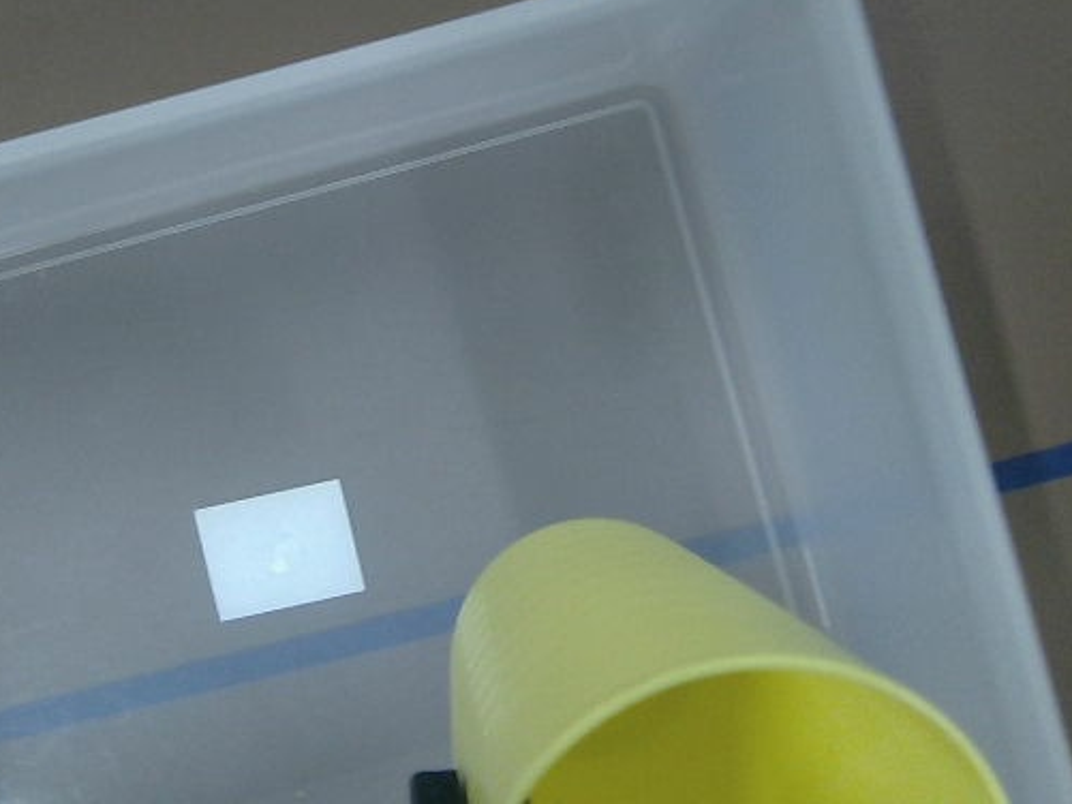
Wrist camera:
check: width of the white label located at x=274, y=552 < 9 centimetres? Write 1 for yes and 0 for no. Answer: 1
